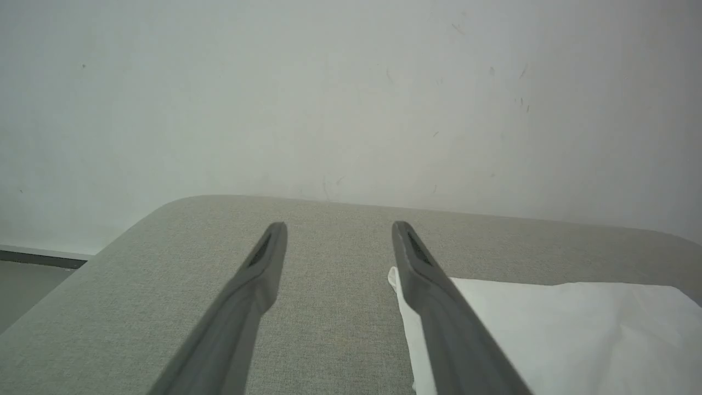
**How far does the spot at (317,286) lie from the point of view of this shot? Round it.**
0.29 m

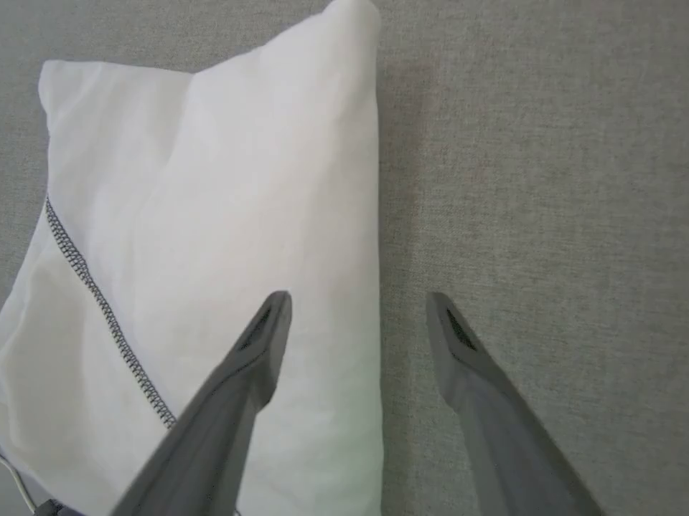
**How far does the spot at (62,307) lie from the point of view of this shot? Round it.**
0.17 m

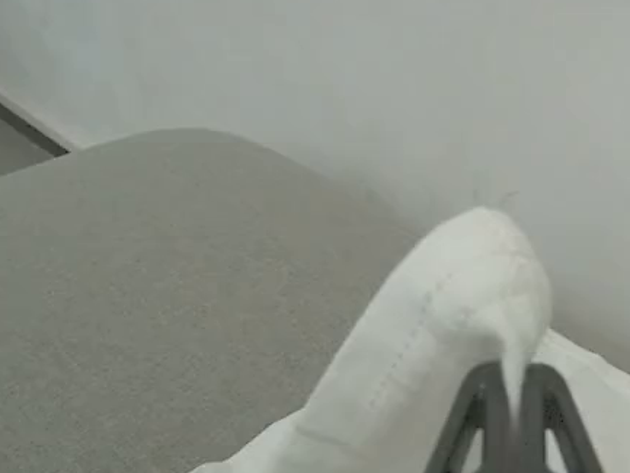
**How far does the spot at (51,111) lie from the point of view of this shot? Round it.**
1.37 m

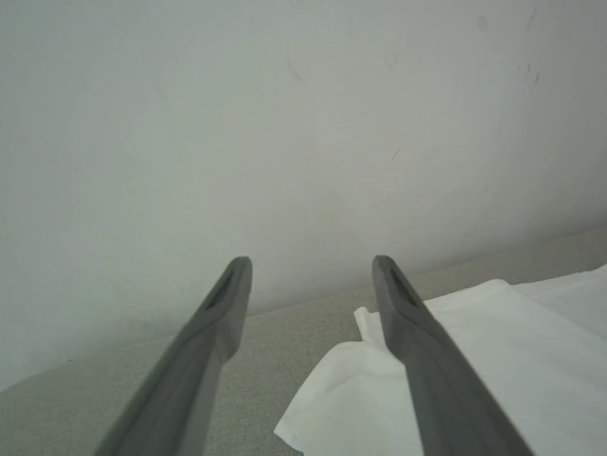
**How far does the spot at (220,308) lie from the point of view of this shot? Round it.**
0.08 m

